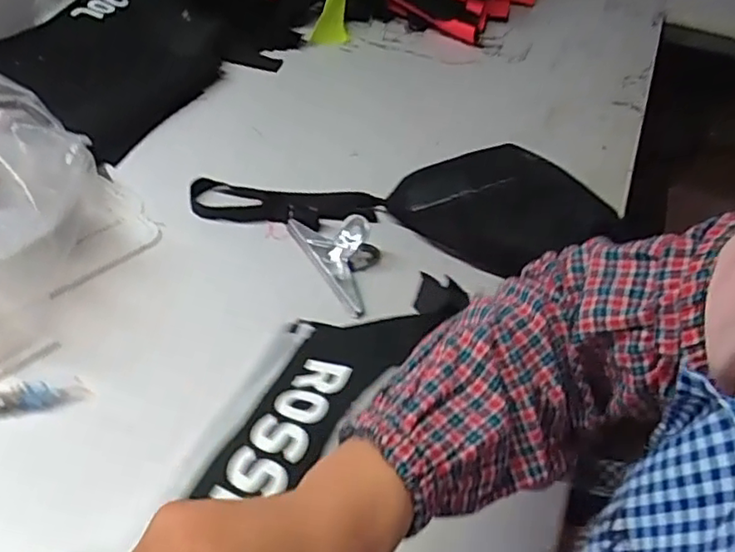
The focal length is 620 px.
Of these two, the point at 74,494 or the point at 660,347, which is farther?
the point at 74,494

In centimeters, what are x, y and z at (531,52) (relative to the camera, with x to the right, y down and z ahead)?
(30.4, -41.3, 115.4)

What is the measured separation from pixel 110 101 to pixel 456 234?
0.613m

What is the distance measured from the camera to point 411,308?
2.059 feet

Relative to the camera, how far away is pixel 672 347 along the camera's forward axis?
304mm

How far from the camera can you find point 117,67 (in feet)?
3.166

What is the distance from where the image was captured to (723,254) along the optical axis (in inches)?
11.39

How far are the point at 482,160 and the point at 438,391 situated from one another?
427 millimetres

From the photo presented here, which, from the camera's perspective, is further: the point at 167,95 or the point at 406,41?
the point at 406,41

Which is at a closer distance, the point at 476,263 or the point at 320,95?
the point at 476,263

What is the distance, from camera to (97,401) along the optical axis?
0.532 m

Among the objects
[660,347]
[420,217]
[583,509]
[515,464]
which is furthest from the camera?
[420,217]

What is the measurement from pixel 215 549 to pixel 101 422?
13.63 inches

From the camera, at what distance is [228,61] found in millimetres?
987

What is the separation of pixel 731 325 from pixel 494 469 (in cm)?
13.1

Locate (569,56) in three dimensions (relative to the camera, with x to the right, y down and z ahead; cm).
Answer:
(38.6, -41.9, 118.9)

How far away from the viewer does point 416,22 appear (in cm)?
119.7

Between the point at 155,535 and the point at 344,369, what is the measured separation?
0.305 m

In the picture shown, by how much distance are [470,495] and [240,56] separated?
86.7cm

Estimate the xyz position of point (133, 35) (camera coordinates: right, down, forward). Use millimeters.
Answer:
(-360, -370, 960)

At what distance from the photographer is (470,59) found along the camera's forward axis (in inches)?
45.90

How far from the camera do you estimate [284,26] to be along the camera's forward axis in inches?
41.08

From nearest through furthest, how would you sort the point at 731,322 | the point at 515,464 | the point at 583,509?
the point at 731,322 → the point at 515,464 → the point at 583,509
